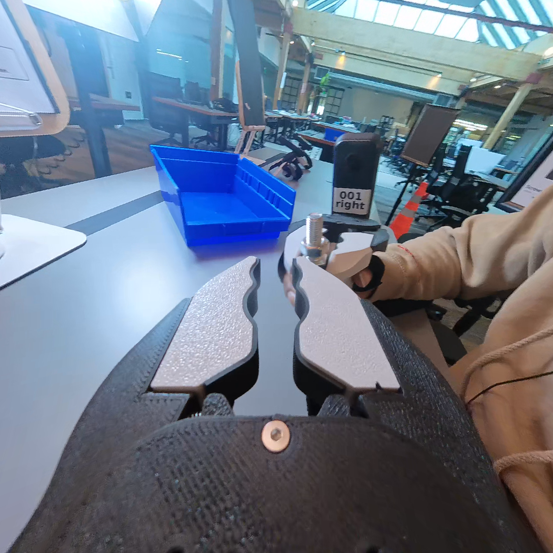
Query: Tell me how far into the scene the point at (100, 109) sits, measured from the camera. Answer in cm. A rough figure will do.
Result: I'd say 167cm.
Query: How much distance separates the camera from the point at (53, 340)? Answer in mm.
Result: I'd say 233mm.
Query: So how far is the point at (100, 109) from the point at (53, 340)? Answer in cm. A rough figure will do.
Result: About 216cm.
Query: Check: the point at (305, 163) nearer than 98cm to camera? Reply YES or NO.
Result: NO
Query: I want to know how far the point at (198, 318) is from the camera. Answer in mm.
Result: Depth: 85mm.
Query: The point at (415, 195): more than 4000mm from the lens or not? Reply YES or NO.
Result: NO
